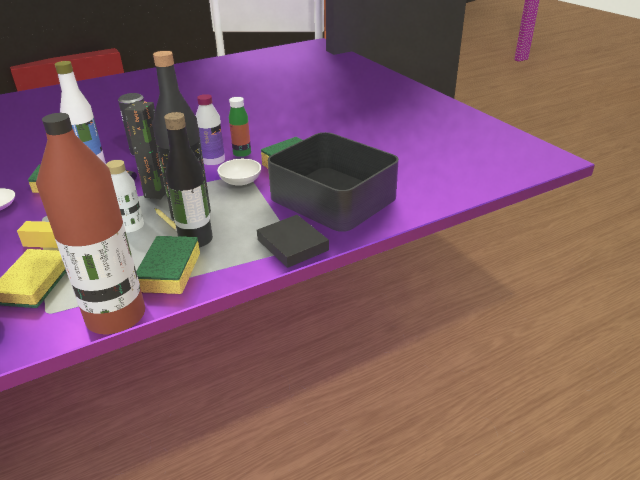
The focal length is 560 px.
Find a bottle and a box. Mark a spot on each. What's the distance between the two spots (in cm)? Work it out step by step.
Bottle: at (210, 131), depth ≈ 119.2 cm
Box: at (292, 240), depth ≈ 94.9 cm
Gap in the image plane ≈ 29.7 cm
Depth gap = 119.2 − 94.9 = 24.3 cm
Straight-line distance = √(gap in the image plane² + depth gap²) = √(29.7² + 24.3²) = 38.4 cm
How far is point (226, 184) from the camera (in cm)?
116.1
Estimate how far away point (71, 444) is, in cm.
138.2
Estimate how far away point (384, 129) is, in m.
1.38
